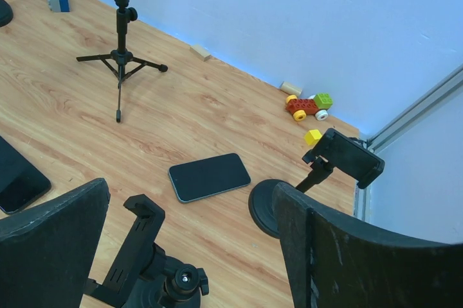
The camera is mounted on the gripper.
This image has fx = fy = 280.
Q: Along the viewing direction, how far away is the tripod at (126, 13)? (in centimetres) Tell me briefly.
A: Depth: 45.7 centimetres.
Q: Give the along-axis distance from the fingertip plane to the phone at (204, 178). (in centimetres) Tell me briefly.
A: Roughly 19.9 centimetres ahead of the tips.
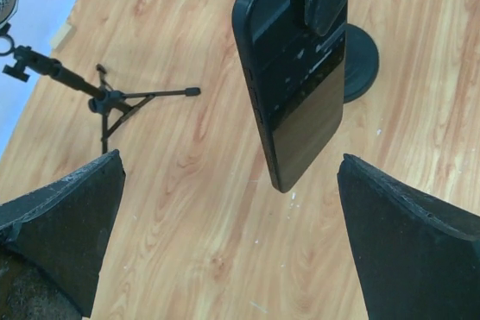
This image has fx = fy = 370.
Q: Along the viewing direction, how far away is the tripod at (109, 99)? (in centimetres) Tell me briefly.
A: Depth: 49.5 centimetres.
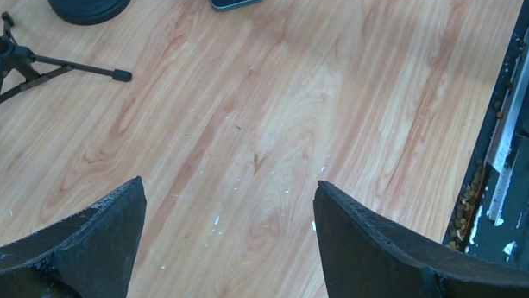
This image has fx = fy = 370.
Q: Along the viewing direction, how far away is the tripod at (6, 57)? (in centimetres) Tell me briefly.
A: Depth: 37.2 centimetres.
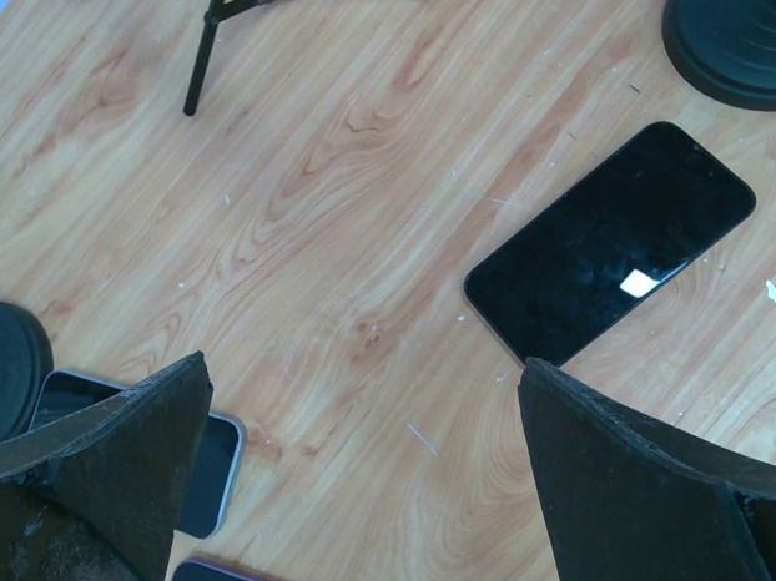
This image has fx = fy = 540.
Q: Along the viewing direction, how far away is the small white scrap at (772, 289)? (in centimetres) Tell me briefly.
A: Depth: 27.3 centimetres.
